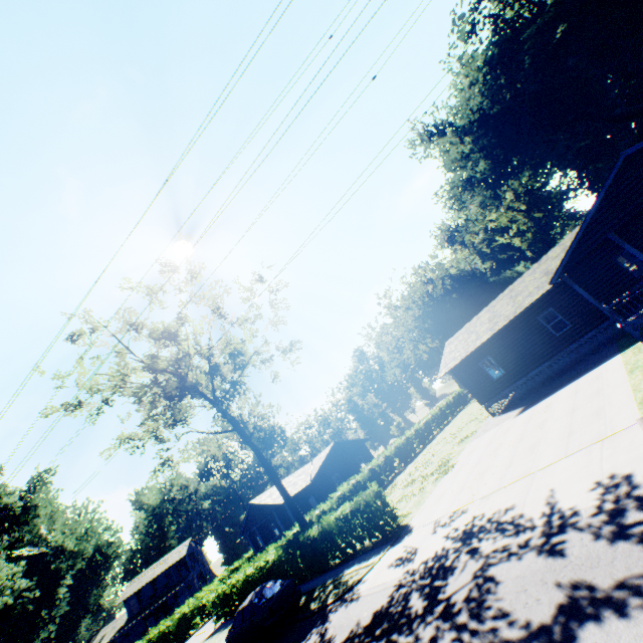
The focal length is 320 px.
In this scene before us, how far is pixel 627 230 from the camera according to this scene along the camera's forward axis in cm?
1803

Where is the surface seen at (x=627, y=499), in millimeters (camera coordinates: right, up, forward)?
(5839, -3404, 6137)

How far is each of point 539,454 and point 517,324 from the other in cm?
1298

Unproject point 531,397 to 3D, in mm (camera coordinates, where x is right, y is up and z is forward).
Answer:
(13503, -4866, 20625)

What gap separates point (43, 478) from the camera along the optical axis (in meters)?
38.5

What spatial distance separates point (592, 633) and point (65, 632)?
102420 mm

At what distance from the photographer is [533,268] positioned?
80.6ft

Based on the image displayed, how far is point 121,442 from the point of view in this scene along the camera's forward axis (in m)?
24.5

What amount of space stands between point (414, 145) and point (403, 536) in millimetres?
48128

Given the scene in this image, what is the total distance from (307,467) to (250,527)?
9.17 meters

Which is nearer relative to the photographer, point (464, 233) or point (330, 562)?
point (330, 562)

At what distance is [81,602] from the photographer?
62.6 meters

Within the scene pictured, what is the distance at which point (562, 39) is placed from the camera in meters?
28.7

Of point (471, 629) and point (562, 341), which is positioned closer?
point (471, 629)

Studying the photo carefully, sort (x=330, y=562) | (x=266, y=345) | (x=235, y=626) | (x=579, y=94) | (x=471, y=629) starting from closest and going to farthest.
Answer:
(x=471, y=629)
(x=235, y=626)
(x=330, y=562)
(x=266, y=345)
(x=579, y=94)

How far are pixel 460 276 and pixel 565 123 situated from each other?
72.3 ft

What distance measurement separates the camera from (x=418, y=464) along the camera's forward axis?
93.1 feet

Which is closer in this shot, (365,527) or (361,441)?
(365,527)

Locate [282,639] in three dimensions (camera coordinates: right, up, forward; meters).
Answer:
(-1.51, -12.42, 12.55)

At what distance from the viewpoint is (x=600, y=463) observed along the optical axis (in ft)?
25.8

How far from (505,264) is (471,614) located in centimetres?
6132

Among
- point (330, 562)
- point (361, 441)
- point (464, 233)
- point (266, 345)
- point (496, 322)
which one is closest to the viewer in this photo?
point (330, 562)

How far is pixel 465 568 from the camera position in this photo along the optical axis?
7.96 meters
